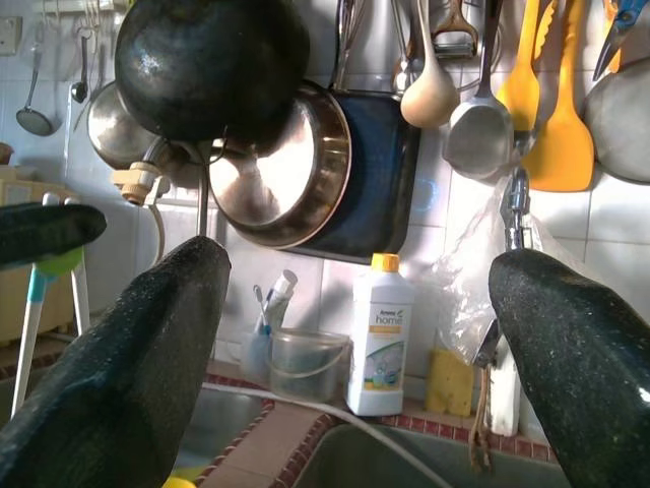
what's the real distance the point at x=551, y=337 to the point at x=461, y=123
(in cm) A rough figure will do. 52cm.
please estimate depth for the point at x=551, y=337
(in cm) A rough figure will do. 8cm.
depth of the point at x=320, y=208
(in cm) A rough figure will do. 62cm.
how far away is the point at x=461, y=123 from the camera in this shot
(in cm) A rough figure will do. 55cm.
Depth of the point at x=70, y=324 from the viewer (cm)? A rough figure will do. 79cm.
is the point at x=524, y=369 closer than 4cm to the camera Nope.
